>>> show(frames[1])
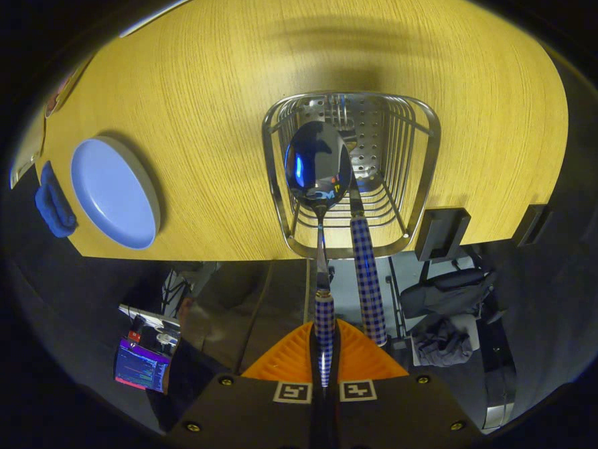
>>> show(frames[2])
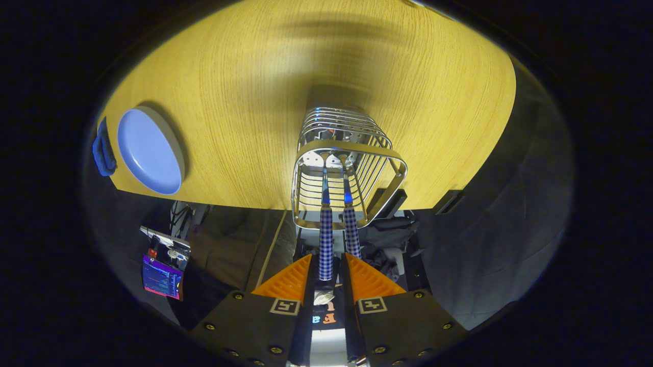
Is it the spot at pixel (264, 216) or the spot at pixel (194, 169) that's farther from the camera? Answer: The spot at pixel (264, 216) is deeper.
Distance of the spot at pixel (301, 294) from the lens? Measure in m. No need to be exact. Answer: Estimated at 0.08 metres.
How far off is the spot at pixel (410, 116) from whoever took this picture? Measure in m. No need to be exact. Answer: It's 0.18 metres away.
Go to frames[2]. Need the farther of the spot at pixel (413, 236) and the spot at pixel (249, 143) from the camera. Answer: Probably the spot at pixel (413, 236).
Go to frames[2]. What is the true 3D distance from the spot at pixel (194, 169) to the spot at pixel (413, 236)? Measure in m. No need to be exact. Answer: About 1.30 metres apart.
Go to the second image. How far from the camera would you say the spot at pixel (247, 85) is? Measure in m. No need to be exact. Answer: 0.13 metres.
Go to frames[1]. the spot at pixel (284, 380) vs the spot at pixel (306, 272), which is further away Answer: Looks like the spot at pixel (306, 272).
